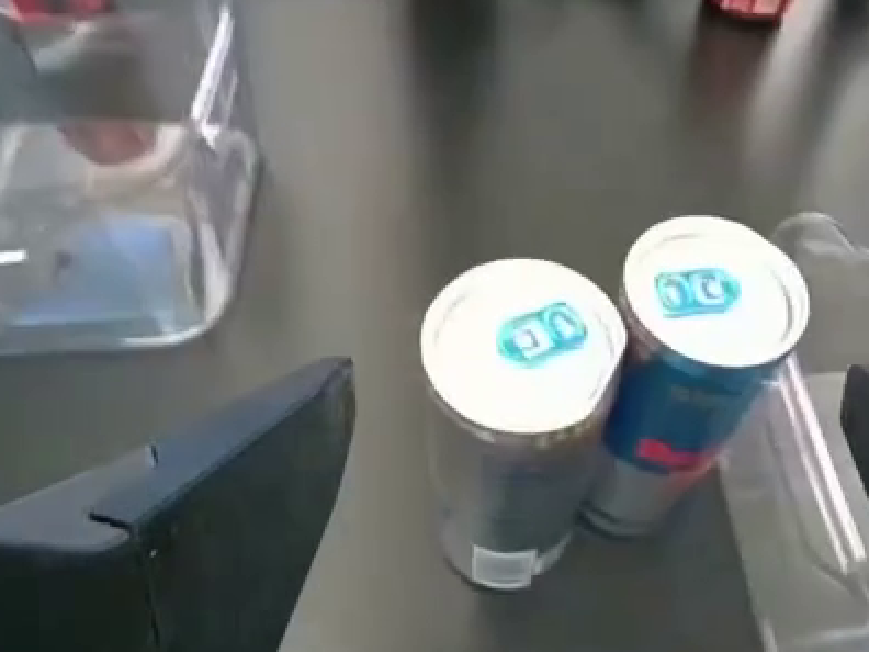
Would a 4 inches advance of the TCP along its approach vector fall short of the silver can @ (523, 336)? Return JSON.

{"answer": false}

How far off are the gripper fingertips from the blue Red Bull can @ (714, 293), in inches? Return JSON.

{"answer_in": 3.9}

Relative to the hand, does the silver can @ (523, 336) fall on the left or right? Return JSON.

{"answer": "left"}

